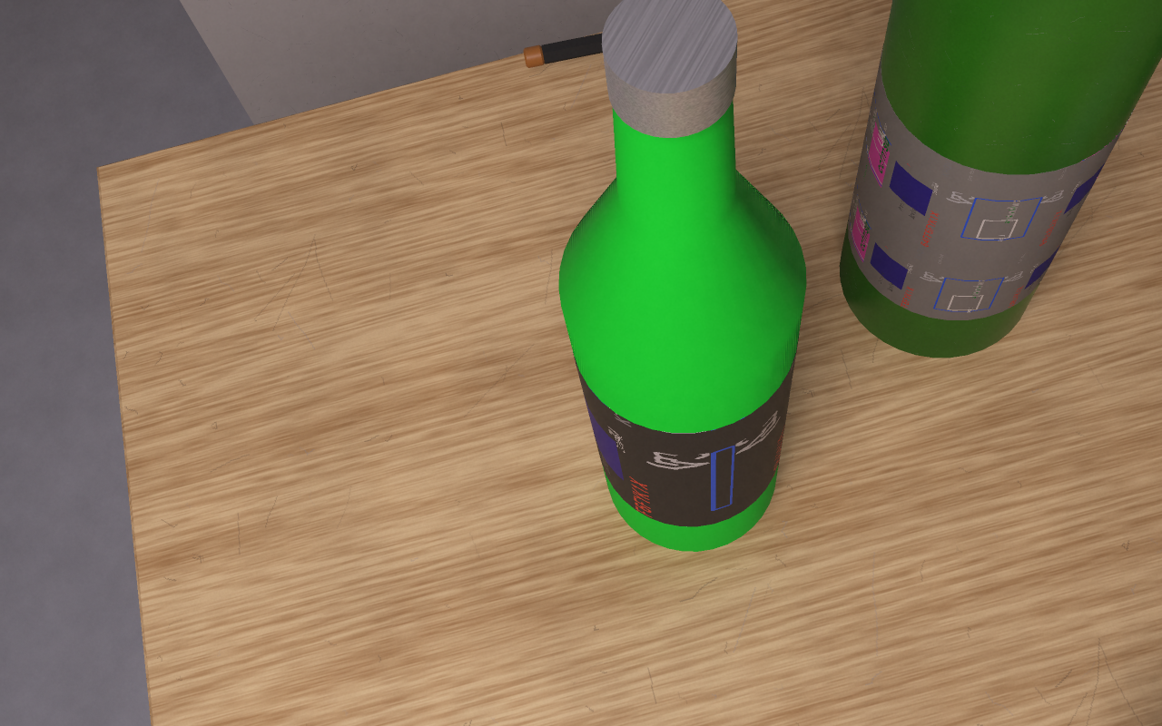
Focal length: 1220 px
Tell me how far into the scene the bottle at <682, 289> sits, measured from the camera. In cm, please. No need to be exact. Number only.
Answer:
33
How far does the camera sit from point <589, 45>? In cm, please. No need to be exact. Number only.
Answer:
63
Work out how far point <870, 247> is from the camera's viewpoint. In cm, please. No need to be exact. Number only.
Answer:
51
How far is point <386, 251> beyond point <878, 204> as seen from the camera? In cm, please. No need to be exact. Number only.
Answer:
13
